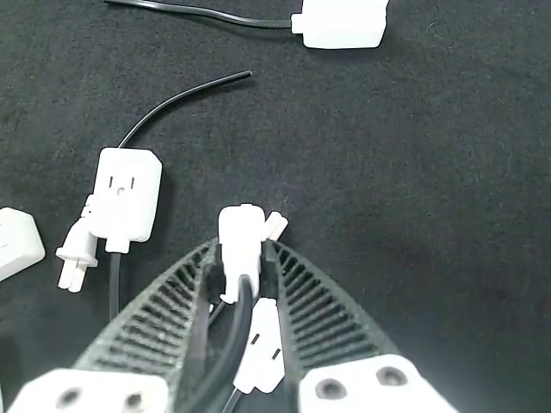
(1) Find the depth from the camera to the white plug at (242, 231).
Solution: Roughly 13.1 centimetres
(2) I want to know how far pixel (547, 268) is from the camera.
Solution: Roughly 20.2 centimetres
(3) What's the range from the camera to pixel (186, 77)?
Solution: Roughly 25.0 centimetres
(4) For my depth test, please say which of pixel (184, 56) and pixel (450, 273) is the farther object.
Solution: Pixel (184, 56)
